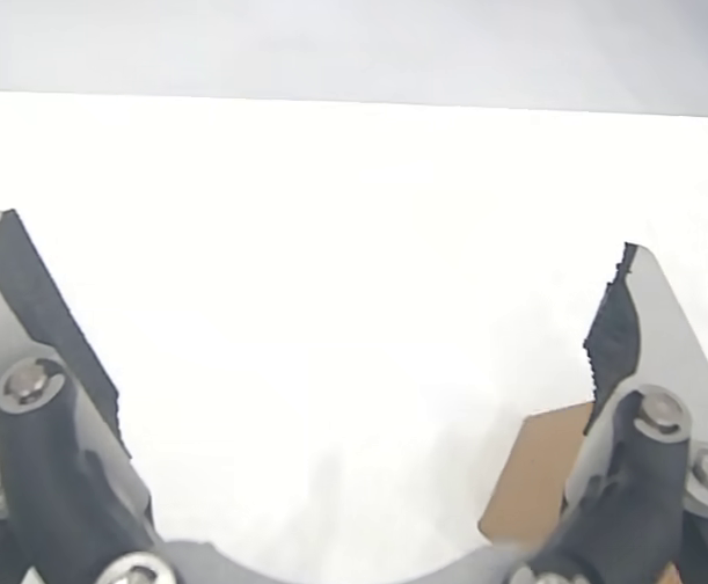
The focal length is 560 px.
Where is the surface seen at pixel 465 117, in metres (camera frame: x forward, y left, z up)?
(0.454, -0.093, 0.146)

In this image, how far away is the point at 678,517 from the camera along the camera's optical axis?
7.0cm

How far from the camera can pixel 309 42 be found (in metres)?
1.302

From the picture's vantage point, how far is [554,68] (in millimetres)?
1640

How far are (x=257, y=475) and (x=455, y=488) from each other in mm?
118

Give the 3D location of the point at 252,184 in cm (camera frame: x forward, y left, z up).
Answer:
(35.3, 6.6, 6.9)

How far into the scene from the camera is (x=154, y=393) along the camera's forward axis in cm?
28.9

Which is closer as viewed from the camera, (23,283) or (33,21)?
(23,283)

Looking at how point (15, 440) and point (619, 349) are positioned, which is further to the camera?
point (619, 349)

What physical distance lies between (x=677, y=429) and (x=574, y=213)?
0.422 m

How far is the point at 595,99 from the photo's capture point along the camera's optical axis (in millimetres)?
1657

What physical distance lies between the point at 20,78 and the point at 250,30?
1.676ft

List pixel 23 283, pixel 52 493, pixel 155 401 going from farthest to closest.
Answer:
pixel 155 401 → pixel 23 283 → pixel 52 493

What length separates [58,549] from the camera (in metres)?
0.062

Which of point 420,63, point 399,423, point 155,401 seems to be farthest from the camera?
point 420,63

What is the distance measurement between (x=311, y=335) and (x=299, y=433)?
0.184 ft

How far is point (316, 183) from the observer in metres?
0.373

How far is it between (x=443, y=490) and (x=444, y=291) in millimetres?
125

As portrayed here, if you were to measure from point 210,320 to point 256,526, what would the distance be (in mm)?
108

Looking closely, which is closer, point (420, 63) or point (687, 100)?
point (420, 63)

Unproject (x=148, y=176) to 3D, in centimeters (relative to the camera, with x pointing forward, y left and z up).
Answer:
(32.6, 12.3, 6.9)

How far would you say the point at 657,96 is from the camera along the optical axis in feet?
5.922

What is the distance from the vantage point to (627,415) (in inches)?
3.03
